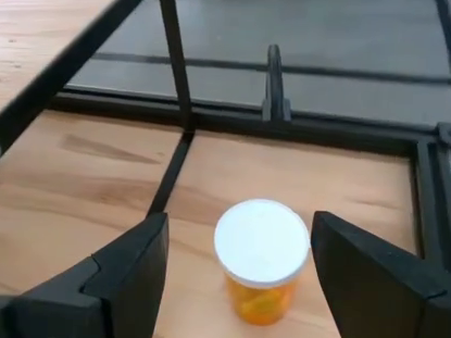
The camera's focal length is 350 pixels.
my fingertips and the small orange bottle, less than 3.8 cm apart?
no
